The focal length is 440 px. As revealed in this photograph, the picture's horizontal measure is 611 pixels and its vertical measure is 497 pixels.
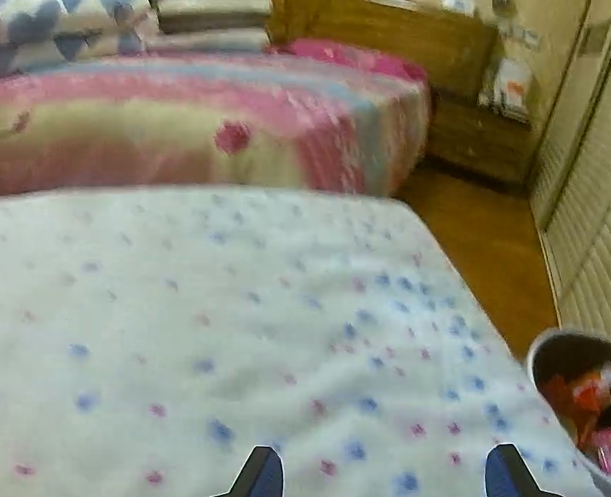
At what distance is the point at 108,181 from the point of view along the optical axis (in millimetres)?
782

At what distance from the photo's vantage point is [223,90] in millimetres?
903

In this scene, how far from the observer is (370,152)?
3.558ft

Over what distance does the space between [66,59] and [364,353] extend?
1775 millimetres

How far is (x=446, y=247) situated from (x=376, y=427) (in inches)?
56.55

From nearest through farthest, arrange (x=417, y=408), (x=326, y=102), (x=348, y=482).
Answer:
(x=348, y=482), (x=417, y=408), (x=326, y=102)

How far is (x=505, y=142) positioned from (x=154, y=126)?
6.466 feet

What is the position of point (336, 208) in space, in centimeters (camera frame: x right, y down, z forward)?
(3.1, -4.2, 46.6)

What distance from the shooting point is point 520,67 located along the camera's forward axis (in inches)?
87.69

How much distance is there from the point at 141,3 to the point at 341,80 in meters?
0.984

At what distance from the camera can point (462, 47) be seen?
2227 mm

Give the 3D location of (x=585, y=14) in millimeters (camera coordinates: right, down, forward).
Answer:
(1506, -1496, 1980)

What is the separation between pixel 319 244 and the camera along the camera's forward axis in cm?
38.9

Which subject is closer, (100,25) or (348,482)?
(348,482)

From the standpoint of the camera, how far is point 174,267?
33.6 cm

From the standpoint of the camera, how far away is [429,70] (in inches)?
91.03

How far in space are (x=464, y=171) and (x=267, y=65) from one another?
132.9 centimetres

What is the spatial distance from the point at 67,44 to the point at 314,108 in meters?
1.246

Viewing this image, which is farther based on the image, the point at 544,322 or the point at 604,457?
the point at 544,322

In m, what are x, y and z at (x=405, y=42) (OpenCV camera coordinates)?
(0.505, -1.205, 2.317)

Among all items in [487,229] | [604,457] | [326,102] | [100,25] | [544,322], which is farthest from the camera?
[487,229]

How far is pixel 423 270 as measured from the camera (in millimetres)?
374

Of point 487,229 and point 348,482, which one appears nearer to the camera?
point 348,482
